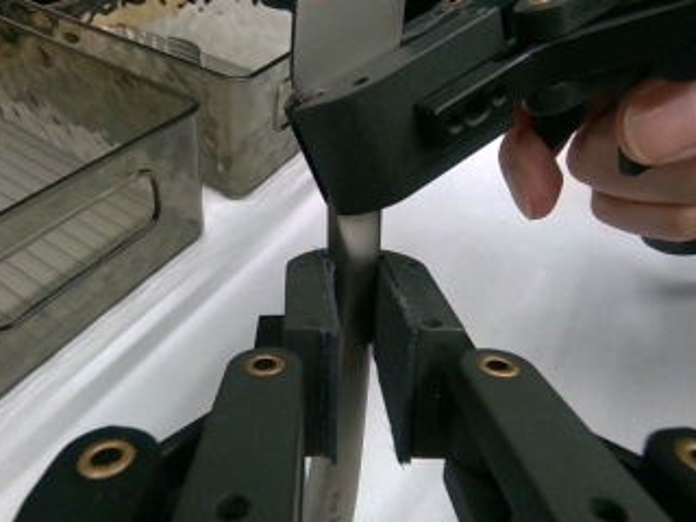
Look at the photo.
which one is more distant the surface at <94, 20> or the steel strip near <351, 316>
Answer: the surface at <94, 20>
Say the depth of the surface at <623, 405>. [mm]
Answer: roughly 226 millimeters
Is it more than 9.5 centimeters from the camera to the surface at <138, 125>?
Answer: yes
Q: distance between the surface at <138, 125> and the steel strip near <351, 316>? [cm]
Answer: roughly 19.4 centimeters
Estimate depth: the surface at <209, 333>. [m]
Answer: roughly 0.213 meters
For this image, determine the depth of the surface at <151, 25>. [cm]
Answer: roughly 42.0 centimeters
